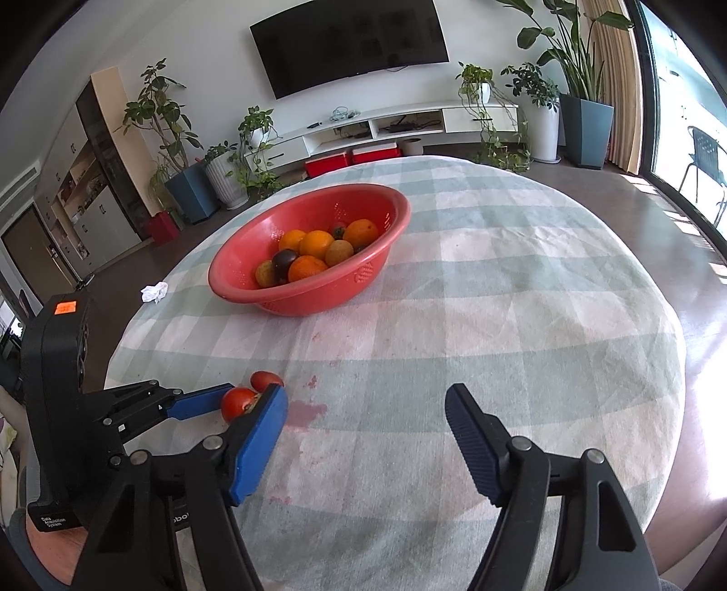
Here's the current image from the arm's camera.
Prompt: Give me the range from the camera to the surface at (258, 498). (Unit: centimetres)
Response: 14.2 centimetres.

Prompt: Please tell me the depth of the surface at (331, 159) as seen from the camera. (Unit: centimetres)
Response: 190.5 centimetres.

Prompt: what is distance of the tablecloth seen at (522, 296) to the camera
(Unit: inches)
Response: 7.8 inches.

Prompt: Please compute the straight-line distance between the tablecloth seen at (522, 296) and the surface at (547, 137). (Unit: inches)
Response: 78.6 inches.

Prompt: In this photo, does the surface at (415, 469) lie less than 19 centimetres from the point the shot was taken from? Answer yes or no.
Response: Yes.

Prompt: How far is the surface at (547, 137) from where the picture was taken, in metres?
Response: 1.313 metres.

